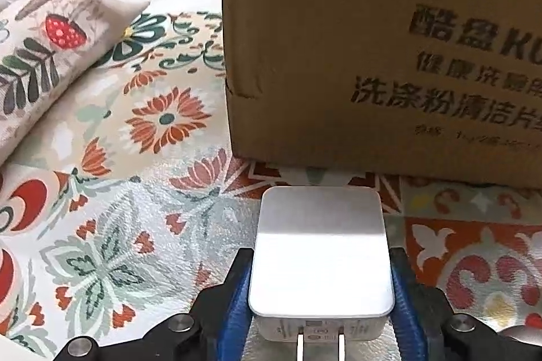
**Question:** Compared with the box at [427, 15], which side is the charger at [319, 284] on in the image, left or right?
**Answer:** left

**Question:** Is the charger at [319, 284] narrow enough for a 30 mm grip?
**Answer:** no

**Question:** Which direction on screen, down or up, brings the box at [427, 15] to the charger at [319, 284]?
**Answer:** down

